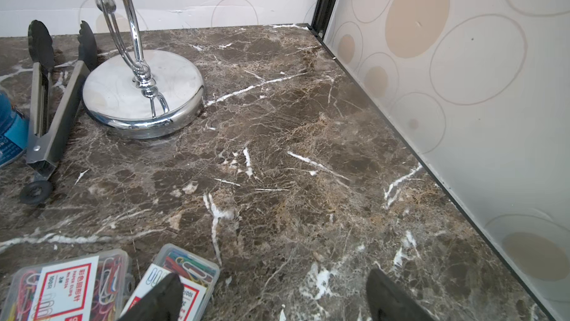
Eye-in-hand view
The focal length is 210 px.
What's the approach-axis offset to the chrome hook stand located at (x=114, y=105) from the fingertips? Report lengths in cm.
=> 18.4 centimetres
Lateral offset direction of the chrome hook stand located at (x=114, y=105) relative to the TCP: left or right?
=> left
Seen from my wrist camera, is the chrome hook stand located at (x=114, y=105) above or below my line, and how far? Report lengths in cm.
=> up 3.5 centimetres
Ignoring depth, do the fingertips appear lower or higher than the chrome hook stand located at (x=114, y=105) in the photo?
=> lower
